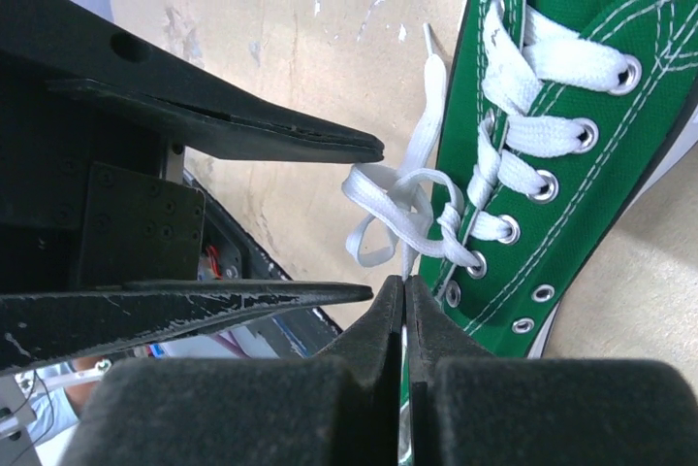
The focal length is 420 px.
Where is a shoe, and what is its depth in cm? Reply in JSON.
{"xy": [593, 83], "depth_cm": 10.3}
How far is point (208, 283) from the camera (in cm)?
12.6
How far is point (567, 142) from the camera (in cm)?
11.0
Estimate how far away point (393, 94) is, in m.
0.223
